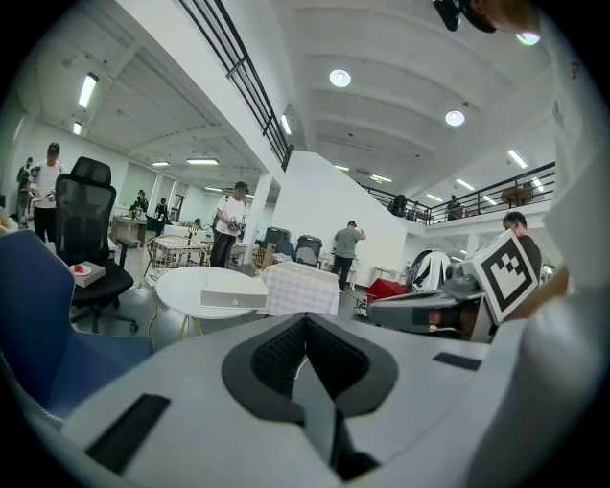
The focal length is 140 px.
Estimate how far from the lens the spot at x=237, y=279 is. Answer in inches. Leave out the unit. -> 22.6
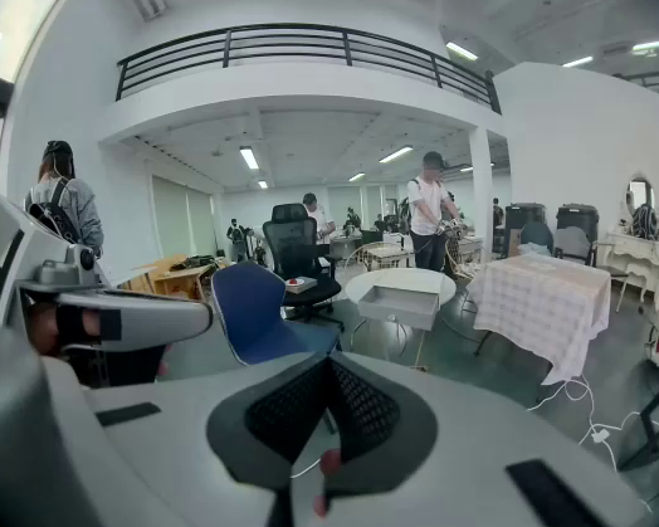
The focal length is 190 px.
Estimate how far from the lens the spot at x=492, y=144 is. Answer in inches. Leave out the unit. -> 122.3
